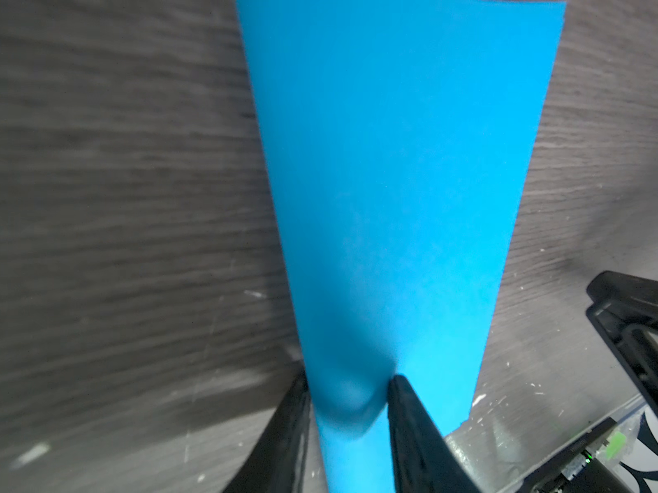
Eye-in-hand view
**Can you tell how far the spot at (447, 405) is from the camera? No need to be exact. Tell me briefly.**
The spot at (447, 405) is at a depth of 13 centimetres.

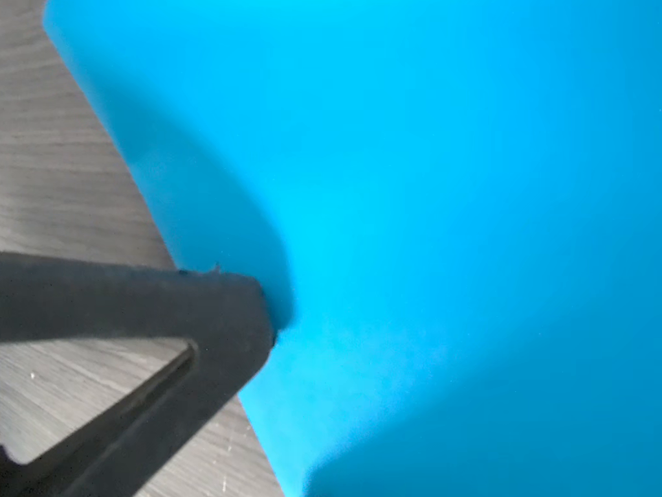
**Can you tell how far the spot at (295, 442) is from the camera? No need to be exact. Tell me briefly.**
The spot at (295, 442) is at a depth of 9 centimetres.

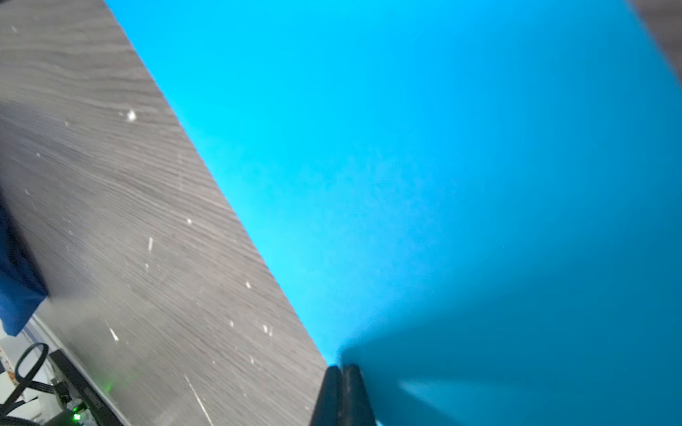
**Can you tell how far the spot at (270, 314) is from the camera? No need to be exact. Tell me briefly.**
The spot at (270, 314) is at a depth of 11 centimetres.

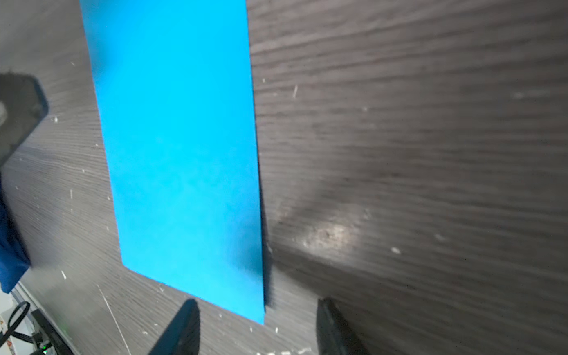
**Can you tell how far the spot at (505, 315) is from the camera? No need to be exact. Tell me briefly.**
The spot at (505, 315) is at a depth of 7 centimetres.

